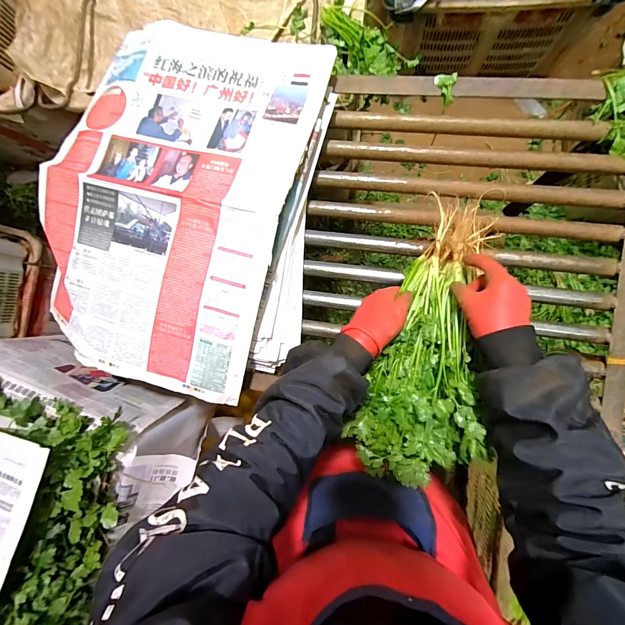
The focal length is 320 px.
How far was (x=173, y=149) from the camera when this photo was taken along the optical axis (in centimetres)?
47.0

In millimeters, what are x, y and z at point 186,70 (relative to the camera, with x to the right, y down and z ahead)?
(-194, -371, 491)

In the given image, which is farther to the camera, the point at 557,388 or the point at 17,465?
the point at 17,465

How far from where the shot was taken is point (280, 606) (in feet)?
0.738

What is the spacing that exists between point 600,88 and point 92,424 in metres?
0.872

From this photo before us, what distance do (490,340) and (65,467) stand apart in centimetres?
56.9

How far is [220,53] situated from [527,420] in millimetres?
637

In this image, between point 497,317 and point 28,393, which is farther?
point 28,393

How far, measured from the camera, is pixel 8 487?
0.404 metres

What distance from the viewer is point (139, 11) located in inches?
28.08

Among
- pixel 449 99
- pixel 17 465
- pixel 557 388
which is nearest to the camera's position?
pixel 557 388

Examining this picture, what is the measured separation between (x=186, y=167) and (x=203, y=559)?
463 millimetres

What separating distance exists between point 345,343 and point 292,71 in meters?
0.401

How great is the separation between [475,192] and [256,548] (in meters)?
0.498

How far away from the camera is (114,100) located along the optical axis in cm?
50.2

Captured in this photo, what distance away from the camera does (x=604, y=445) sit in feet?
0.971

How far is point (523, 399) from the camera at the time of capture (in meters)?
0.307

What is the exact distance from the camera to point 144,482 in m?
0.513

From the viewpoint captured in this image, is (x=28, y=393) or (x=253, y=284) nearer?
(x=253, y=284)

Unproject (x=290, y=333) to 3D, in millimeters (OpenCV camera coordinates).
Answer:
(-34, 33, 492)

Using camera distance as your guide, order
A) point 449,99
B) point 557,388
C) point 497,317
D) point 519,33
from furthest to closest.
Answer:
point 519,33
point 449,99
point 497,317
point 557,388

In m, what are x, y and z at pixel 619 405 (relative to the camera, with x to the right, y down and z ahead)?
(0.407, 0.124, 0.423)

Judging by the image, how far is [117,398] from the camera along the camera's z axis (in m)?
0.566
